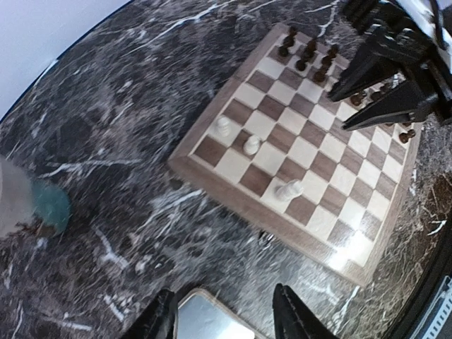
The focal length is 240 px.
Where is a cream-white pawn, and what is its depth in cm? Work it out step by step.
Position in the image: (292, 190)
Opposite edges: (276, 197), (302, 184)
Apparent size = sqrt((302 - 276)^2 + (197 - 184)^2) = 29 px
Physical size ≈ 3.2 cm
Depth = focal length * physical size / apparent size = 240 * 3.2 / 29 = 26.5 cm
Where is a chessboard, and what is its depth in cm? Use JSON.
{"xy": [354, 173], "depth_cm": 27.0}
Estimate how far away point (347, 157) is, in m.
0.275
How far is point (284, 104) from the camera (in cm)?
29.2
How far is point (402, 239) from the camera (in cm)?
27.3
